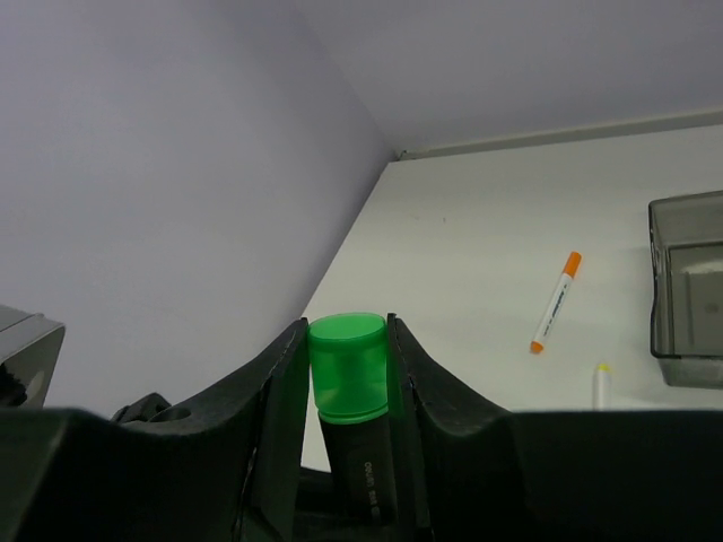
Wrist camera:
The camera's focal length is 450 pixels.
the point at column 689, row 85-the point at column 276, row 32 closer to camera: the point at column 689, row 85
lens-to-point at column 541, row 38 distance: 540 millimetres
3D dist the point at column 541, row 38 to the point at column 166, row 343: 607 millimetres
